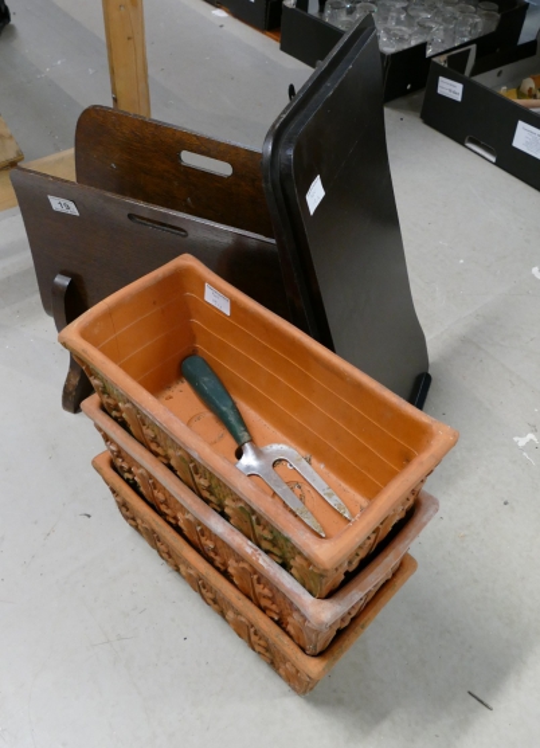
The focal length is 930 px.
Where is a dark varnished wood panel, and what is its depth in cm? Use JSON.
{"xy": [133, 243], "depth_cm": 127.5}
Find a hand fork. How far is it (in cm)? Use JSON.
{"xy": [254, 453], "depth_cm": 116.6}
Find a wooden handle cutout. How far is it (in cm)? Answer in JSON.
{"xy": [157, 224], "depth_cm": 125.2}
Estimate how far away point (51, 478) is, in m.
1.405
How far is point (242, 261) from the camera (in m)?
1.223
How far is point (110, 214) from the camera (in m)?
1.249
